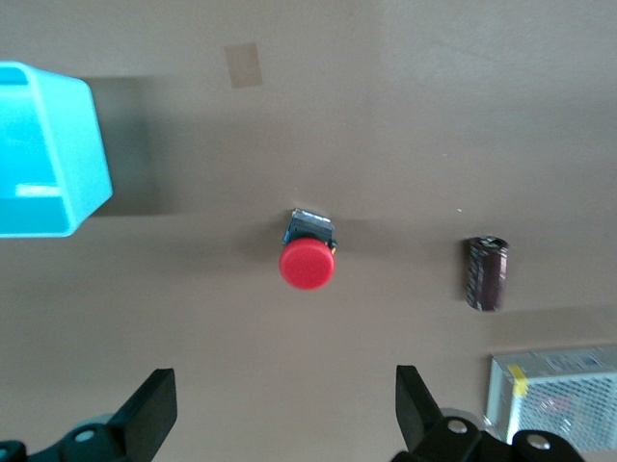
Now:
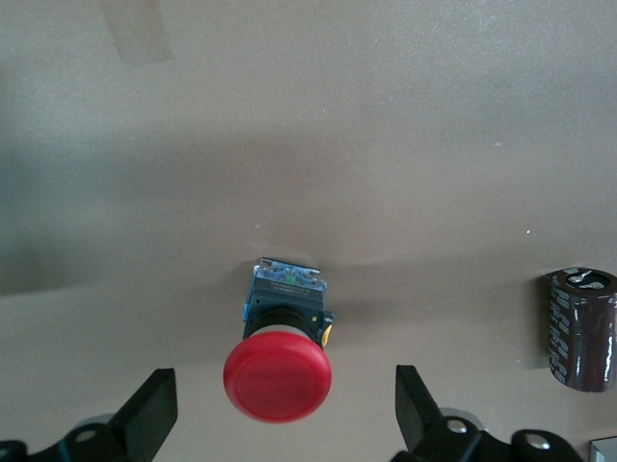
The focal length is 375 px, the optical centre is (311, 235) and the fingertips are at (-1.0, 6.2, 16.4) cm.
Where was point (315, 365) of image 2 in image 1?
[327, 259]
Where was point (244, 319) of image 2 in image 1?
[285, 240]
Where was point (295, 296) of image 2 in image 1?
[317, 230]
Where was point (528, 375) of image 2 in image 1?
[453, 303]
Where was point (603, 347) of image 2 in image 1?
[494, 282]
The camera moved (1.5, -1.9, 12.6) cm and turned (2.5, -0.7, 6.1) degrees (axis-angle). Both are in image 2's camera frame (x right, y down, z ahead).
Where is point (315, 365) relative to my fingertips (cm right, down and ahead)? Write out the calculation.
Same point in image 1: (327, 259)
Lens distortion: small
Without the rotation = (327, 259) rotated by (-2.5, 0.7, -6.1) degrees = (335, 273)
Disparity in y = 273 - 365 = -92 px
Pixels from centre = 273 - 235 = 38 px
Depth = (focal length * move down - pixels from centre * move ahead) / disparity = (375 * (-1.9) - 38 * 12.6) / (-92) = (-712.5 - 478.8) / (-92) = -1191.3 / (-92) = 12.9 cm
Right of the camera = (x - centre x) * depth / focal length = (315 - 311) * 12.9 / 375 = 0.1 cm
Down from the camera = (y - centre y) * depth / focal length = (365 - 235) * 12.9 / 375 = 4.5 cm
Offset = (right, down, depth) - fingertips = (0.1, 4.5, 12.9) - (-1.0, 6.2, 16.4) = (1.1, -1.7, -3.5) cm
Between the fingers? no
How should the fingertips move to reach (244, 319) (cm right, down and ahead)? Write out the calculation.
Same point in image 1: (285, 240)
Lens distortion: small
Without the rotation = (285, 240) rotated by (-2.5, 0.7, -6.1) degrees = (291, 259)
Disparity in y = 259 - 319 = -60 px
Pixels from centre = 259 - 235 = 24 px
Depth = (focal length * move down - pixels from centre * move ahead) / disparity = (375 * (-1.9) - 24 * 12.6) / (-60) = (-712.5 - 302.4) / (-60) = -1014.9 / (-60) = 16.9 cm
Right of the camera = (x - centre x) * depth / focal length = (244 - 311) * 16.9 / 375 = -3.0 cm
Down from the camera = (y - centre y) * depth / focal length = (319 - 235) * 16.9 / 375 = 3.8 cm
Offset = (right, down, depth) - fingertips = (-3.0, 3.8, 16.9) - (-1.0, 6.2, 16.4) = (-2.0, -2.4, 0.5) cm
Between the fingers? no
